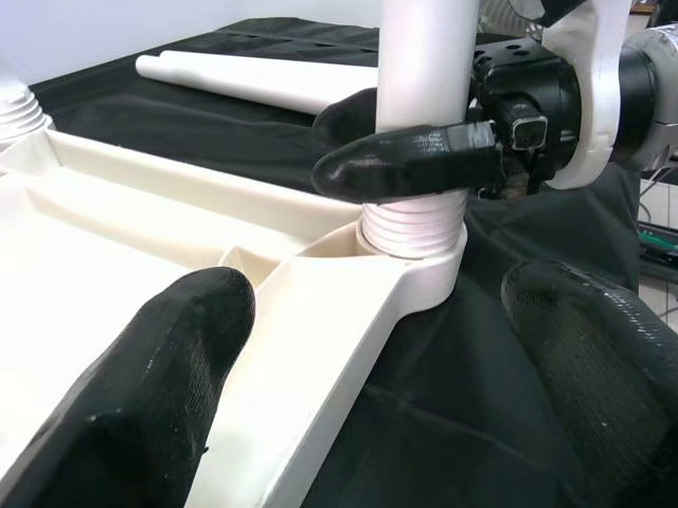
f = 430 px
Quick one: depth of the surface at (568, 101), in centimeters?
The surface at (568, 101) sits about 15.9 cm away.
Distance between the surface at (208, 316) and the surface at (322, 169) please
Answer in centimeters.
approx 10.5 cm
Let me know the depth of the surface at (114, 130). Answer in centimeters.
About 42.2 cm.
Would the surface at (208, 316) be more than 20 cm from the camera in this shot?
no
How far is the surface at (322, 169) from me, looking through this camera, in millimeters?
I'd say 170 mm.
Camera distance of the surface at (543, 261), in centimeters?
About 9.3 cm.
